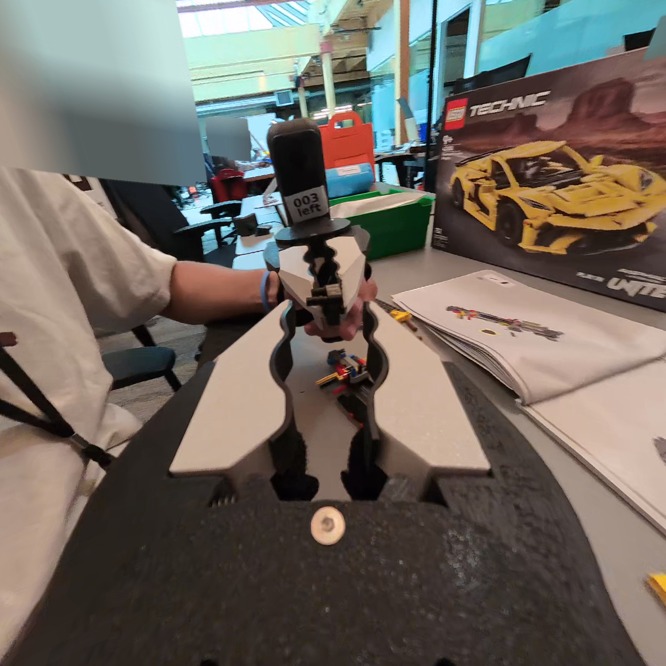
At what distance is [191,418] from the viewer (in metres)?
0.074

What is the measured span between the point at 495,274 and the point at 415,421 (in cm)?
49.8

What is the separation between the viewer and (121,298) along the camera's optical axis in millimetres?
370

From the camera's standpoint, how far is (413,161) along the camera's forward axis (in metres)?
3.126

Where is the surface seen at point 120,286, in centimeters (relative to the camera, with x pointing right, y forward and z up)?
(-27.5, 36.2, 6.0)

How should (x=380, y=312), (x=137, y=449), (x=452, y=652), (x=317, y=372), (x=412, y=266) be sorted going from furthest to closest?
(x=412, y=266) > (x=317, y=372) > (x=380, y=312) > (x=137, y=449) > (x=452, y=652)

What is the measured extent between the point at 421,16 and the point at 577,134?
22.418 ft

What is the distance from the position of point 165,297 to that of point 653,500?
1.757ft

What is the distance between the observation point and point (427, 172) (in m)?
1.980

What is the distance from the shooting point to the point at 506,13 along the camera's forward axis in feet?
13.291

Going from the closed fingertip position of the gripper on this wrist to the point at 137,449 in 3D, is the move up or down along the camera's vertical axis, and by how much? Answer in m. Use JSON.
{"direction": "down", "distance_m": 0.043}

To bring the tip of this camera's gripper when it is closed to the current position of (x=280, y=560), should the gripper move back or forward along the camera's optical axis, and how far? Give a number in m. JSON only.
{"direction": "back", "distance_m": 0.107}

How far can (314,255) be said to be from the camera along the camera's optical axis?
0.840 ft

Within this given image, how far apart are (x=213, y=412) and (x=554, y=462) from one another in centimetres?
26.2

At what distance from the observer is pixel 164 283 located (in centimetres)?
40.7

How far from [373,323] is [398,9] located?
19.492 feet

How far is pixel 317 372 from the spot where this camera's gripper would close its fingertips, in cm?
20.0

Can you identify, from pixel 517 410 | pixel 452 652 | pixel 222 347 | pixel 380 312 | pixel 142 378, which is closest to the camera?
pixel 452 652

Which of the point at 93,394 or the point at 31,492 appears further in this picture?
the point at 93,394

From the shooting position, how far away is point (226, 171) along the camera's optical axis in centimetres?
297.4

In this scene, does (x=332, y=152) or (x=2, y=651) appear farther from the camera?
(x=332, y=152)

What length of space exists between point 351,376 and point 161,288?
30.9cm

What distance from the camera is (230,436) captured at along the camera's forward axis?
69 millimetres

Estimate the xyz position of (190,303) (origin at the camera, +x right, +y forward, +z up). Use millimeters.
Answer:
(-213, 418, 44)

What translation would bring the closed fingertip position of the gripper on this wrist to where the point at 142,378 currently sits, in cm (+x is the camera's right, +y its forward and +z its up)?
(-29.4, 28.0, -8.6)

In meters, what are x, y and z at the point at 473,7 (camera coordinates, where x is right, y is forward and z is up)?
(2.171, 4.323, 5.036)
